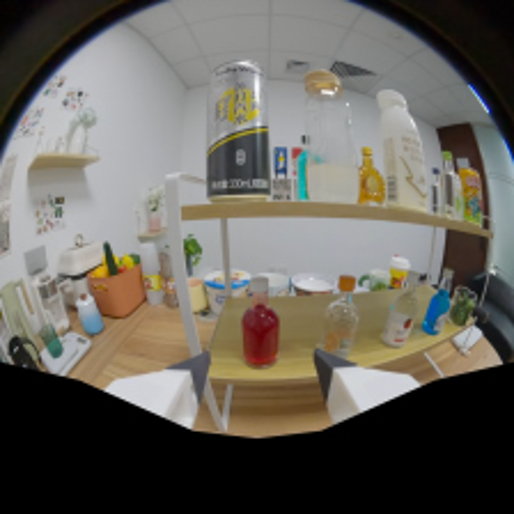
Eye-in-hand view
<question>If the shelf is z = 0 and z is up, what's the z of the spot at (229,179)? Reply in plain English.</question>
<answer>It's 7.3 inches up.</answer>
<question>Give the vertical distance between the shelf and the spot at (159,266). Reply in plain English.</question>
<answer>It's 0.0 inches up.</answer>
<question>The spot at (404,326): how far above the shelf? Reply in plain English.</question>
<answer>Its height is 1.4 inches.</answer>
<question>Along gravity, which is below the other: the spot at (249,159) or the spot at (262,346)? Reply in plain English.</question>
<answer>The spot at (262,346) is lower.</answer>
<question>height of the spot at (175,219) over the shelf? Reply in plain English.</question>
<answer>Its height is 6.2 inches.</answer>
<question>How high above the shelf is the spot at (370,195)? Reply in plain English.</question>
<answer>Its height is 7.4 inches.</answer>
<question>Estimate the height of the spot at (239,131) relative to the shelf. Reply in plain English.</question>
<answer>Its height is 8.8 inches.</answer>
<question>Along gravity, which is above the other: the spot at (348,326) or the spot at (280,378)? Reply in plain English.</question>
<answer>It's the spot at (348,326).</answer>
